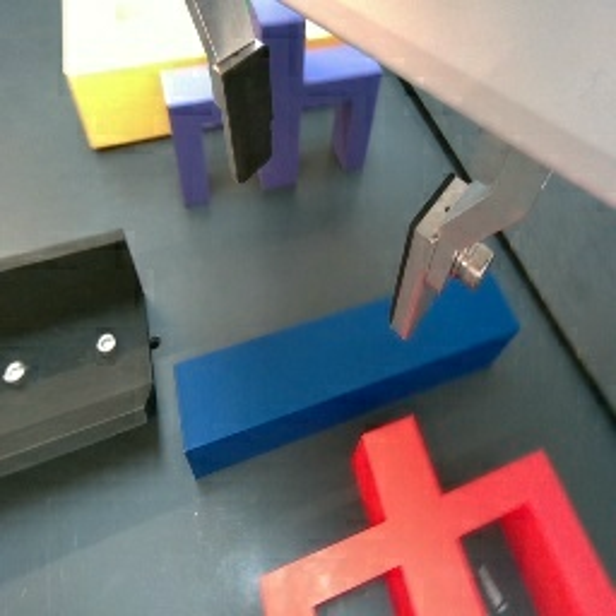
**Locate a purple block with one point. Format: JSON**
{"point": [280, 109]}

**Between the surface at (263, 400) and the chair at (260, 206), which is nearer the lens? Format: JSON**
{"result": null}

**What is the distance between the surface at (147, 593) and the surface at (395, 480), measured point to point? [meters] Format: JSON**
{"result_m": 0.130}

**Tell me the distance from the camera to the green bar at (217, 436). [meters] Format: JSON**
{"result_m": null}

